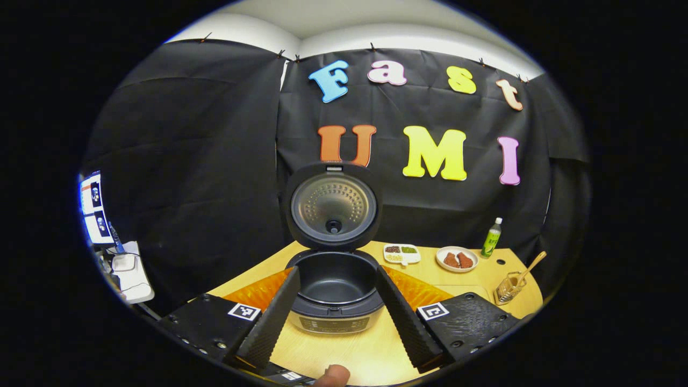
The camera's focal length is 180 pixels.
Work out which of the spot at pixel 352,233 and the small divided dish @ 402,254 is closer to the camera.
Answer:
the spot at pixel 352,233
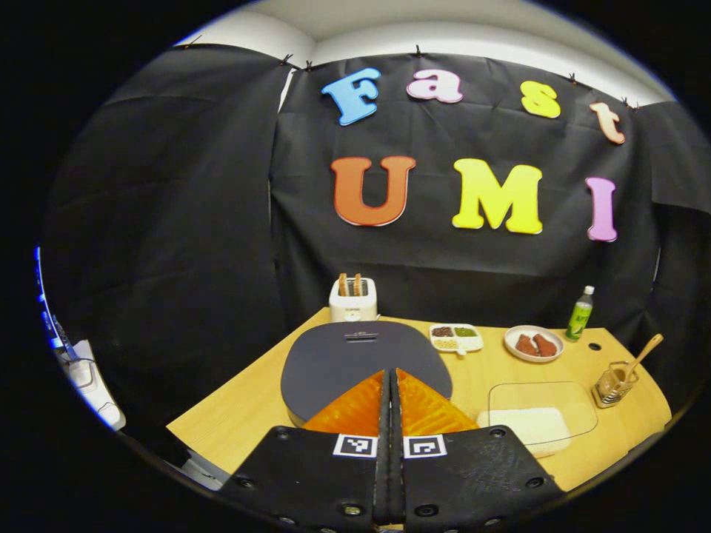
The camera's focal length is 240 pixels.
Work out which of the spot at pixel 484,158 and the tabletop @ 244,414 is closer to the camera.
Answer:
the tabletop @ 244,414
